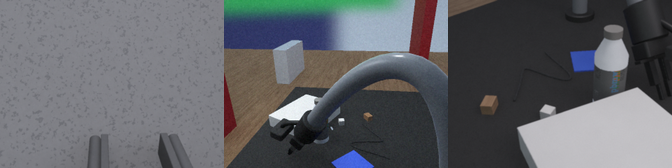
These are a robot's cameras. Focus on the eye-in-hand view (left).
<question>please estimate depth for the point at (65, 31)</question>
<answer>approximately 0.087 m</answer>
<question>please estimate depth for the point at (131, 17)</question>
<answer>approximately 0.091 m</answer>
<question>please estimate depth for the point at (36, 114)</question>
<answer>approximately 0.080 m</answer>
